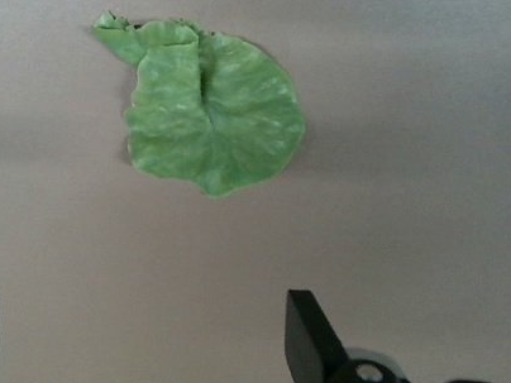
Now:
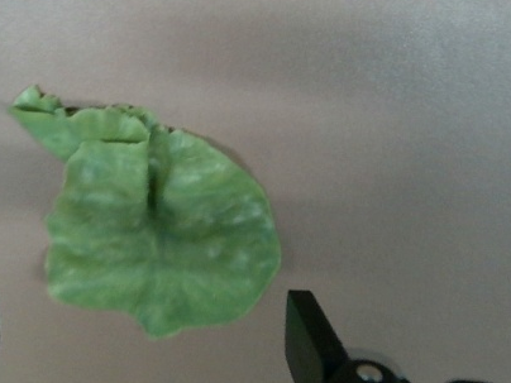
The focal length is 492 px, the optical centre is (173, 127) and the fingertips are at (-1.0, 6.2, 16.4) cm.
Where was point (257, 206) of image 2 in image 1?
[283, 86]
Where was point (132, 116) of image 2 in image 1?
[183, 25]
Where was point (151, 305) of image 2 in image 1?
[210, 170]
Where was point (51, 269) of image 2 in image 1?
[132, 149]
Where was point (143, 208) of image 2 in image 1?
[198, 93]
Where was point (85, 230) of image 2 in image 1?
[155, 117]
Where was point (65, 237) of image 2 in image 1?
[140, 125]
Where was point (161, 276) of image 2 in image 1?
[216, 145]
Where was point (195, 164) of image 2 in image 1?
[234, 56]
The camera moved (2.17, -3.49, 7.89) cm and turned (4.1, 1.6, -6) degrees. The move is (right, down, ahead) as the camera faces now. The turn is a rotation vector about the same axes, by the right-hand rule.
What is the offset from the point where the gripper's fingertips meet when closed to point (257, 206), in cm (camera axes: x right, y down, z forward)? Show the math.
Same point in image 1: (283, 86)
Lens distortion: small
With the camera's turn undone = (283, 86) rotated by (-4.1, -1.6, 6) degrees = (270, 132)
Shift in y = 132 - 206 = -74 px
Pixels from centre = 132 - 127 = 5 px
Depth = (focal length · move down - pixels from centre · move ahead) / shift = (492 · (-3.49) - 5 · 7.89) / (-74) = (-1717.08 - 39.45) / (-74) = -1756.53 / (-74) = 23.7 cm
Right of the camera = (x - centre x) · depth / focal length = (257 - 173) · 23.7 / 492 = 4.0 cm
Down from the camera = (y - centre y) · depth / focal length = (206 - 127) · 23.7 / 492 = 3.8 cm
From the fingertips = (right, down, depth) - fingertips = (4.0, 3.8, 23.7) - (-1.0, 6.2, 16.4) = (5.0, -2.4, 7.3) cm
If I closed now, would that point be between the fingertips? no
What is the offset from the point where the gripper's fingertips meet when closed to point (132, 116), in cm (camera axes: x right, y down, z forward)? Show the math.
Same point in image 1: (183, 25)
Lens distortion: small
With the camera's turn undone = (183, 25) rotated by (-4.1, -1.6, 6) degrees = (178, 62)
Shift in y = 62 - 116 = -54 px
Pixels from centre = 62 - 127 = -65 px
Depth = (focal length · move down - pixels from centre · move ahead) / shift = (492 · (-3.49) - (-65) · 7.89) / (-54) = (-1717.08 - (-512.85)) / (-54) = -1204.23 / (-54) = 22.3 cm
Right of the camera = (x - centre x) · depth / focal length = (132 - 173) · 22.3 / 492 = -1.9 cm
Down from the camera = (y - centre y) · depth / focal length = (116 - 127) · 22.3 / 492 = -0.5 cm
From the fingertips = (right, down, depth) - fingertips = (-1.9, -0.5, 22.3) - (-1.0, 6.2, 16.4) = (-0.9, -6.7, 5.9) cm
If I closed now, would that point be between the fingertips? no
